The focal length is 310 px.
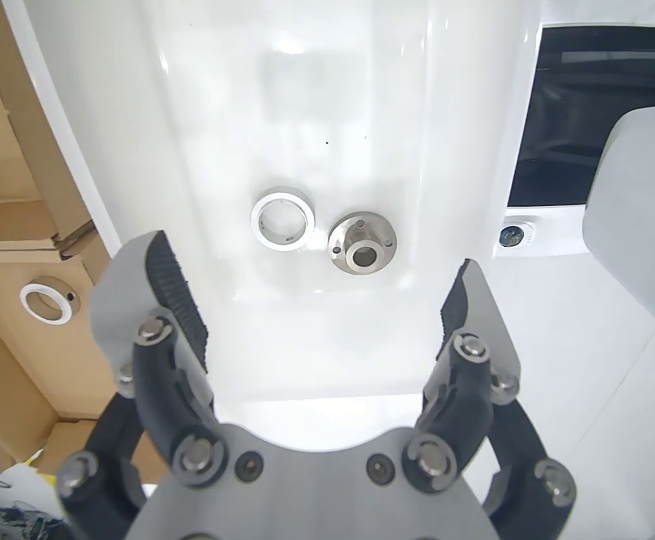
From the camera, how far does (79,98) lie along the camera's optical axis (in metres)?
0.188

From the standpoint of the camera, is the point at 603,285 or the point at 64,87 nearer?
the point at 64,87

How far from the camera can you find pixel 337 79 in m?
0.191

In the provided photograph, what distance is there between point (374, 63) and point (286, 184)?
99 millimetres

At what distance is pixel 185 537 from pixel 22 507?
155.31 inches

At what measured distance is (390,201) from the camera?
240 mm

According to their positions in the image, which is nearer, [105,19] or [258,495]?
[258,495]

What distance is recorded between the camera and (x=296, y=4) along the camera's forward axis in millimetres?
168

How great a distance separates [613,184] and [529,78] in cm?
13.1

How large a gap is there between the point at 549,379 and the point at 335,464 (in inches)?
72.65

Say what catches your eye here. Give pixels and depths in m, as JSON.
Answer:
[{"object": "white counter", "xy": [299, 68], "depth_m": 0.187}]

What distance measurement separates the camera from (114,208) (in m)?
0.232

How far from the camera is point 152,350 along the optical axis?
7.9 cm

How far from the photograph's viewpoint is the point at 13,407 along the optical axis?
1.119ft

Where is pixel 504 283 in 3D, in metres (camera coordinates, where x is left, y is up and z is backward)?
(-0.630, -0.047, -1.119)

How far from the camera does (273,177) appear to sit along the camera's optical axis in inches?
8.89

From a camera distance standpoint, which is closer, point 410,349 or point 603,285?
point 410,349

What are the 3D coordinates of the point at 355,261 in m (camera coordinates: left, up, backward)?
(-0.022, 0.006, -0.243)
